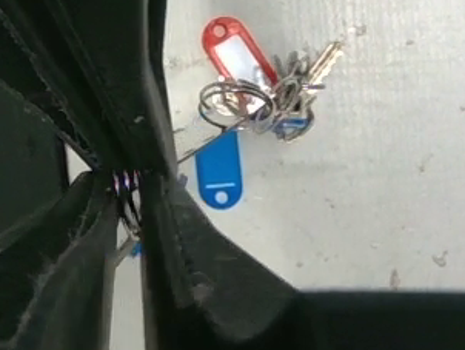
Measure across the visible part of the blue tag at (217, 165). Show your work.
Physical size ≈ 3.4 cm
Opposite edges: (215, 140), (222, 208)
Size in pixels = √((222 - 215)² + (208 - 140)²) = 68 px
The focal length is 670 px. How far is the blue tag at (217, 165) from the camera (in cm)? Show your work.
Distance = focal length · physical size / size in pixels = 670 · 3.4 / 68 = 33.5 cm
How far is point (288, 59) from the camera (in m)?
0.327
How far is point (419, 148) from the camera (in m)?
0.319
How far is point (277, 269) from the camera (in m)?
0.332
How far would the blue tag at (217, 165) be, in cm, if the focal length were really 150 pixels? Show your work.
Distance = focal length · physical size / size in pixels = 150 · 3.4 / 68 = 7.5 cm
